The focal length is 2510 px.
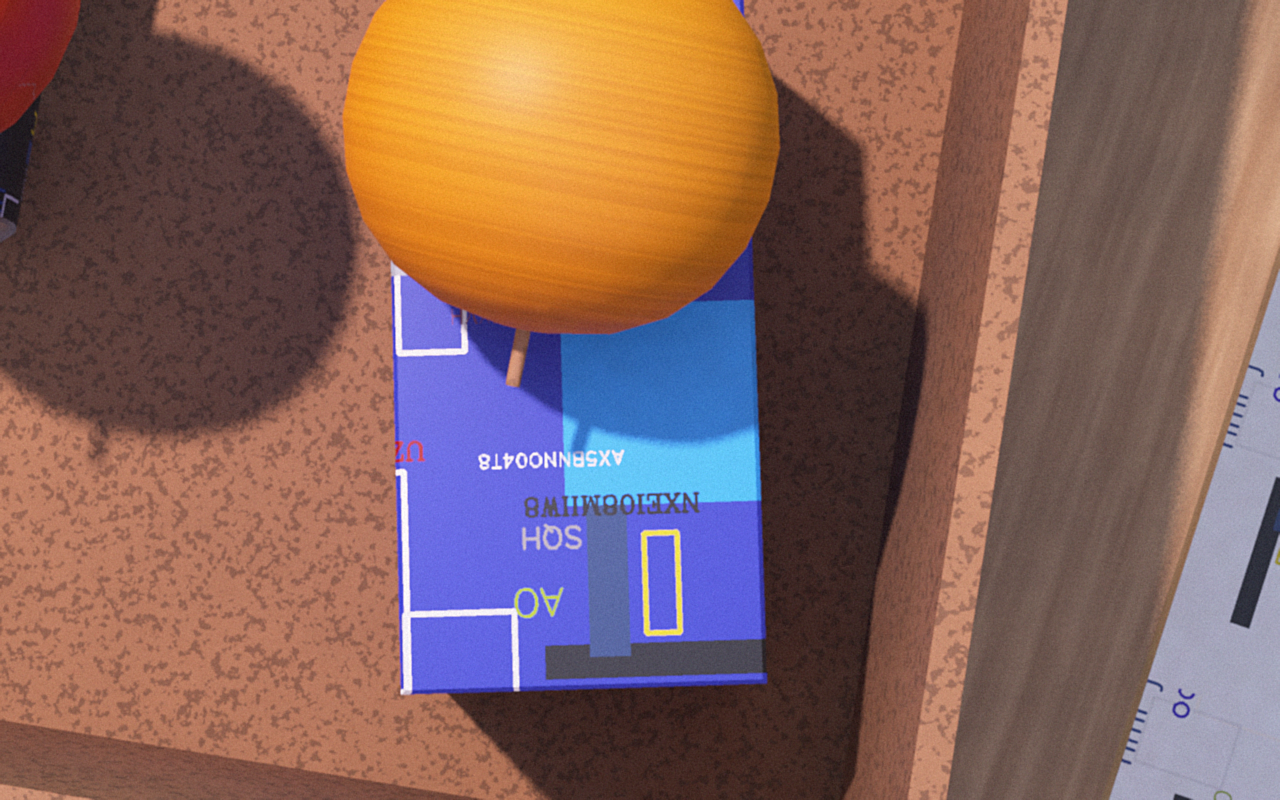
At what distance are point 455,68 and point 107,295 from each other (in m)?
0.171

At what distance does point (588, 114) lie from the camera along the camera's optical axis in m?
0.384

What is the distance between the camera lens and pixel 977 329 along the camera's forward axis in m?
0.419

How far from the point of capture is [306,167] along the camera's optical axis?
535 millimetres

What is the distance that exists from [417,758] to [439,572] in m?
0.088

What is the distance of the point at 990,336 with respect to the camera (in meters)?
0.415

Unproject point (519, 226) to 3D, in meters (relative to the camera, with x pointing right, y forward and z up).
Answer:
(-0.019, 0.389, 0.027)

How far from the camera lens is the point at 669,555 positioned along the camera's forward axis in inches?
17.73

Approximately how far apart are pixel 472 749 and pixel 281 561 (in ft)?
0.185

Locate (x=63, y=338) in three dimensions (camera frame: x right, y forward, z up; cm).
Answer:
(-12.2, 53.2, 1.3)

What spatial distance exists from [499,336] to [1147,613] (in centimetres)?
16.4

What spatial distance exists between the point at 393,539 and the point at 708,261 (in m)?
0.148

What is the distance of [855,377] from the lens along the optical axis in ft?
1.746

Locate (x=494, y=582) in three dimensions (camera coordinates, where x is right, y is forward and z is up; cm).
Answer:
(-2.6, 45.0, -3.3)

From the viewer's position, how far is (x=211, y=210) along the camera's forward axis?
53.5cm

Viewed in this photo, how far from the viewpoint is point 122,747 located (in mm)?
509

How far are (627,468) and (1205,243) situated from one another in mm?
157

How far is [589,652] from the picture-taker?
1.473 feet
